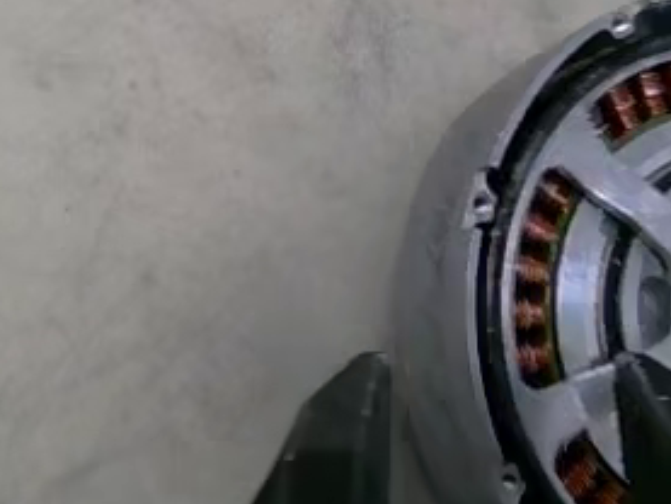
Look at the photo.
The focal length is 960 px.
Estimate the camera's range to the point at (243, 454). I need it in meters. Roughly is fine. The depth is 0.11 m.
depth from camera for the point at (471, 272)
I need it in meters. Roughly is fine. It's roughly 0.10 m from the lens.
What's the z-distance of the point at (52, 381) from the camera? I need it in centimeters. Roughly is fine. About 11 cm from the camera.
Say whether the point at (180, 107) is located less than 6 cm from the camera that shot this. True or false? false
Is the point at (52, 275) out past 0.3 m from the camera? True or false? false
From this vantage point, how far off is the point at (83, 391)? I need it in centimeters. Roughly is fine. Estimated at 11 cm.
